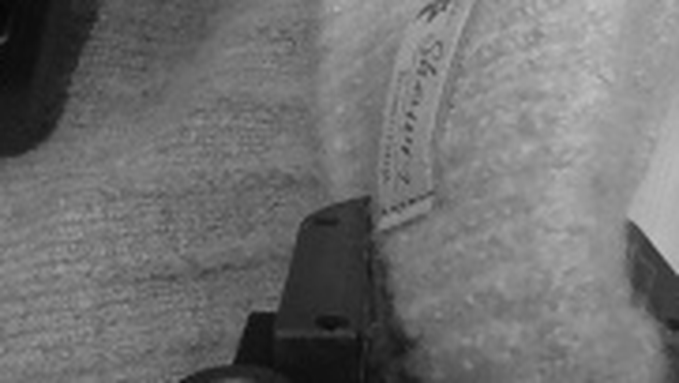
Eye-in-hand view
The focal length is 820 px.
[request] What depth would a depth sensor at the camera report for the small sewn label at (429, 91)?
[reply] 94 millimeters.
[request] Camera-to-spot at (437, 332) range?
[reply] 85 millimeters.
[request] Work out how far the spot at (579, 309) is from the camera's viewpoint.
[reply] 75 millimeters.
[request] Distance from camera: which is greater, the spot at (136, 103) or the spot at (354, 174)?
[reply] The spot at (136, 103).
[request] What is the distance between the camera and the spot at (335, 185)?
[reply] 106 millimeters.
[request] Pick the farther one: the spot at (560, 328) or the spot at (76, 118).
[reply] The spot at (76, 118).
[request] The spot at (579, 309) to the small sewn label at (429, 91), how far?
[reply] 32 millimeters.
